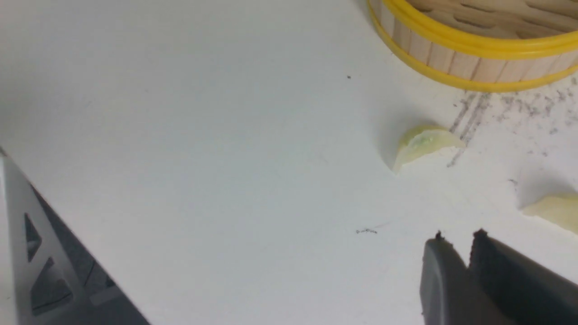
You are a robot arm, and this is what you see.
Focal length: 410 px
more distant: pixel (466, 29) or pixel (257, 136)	Pixel (257, 136).
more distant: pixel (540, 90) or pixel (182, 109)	Pixel (182, 109).
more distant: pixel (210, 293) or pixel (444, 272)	Pixel (210, 293).
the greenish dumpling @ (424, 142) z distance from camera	32.7 cm.
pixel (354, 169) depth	35.2 cm.
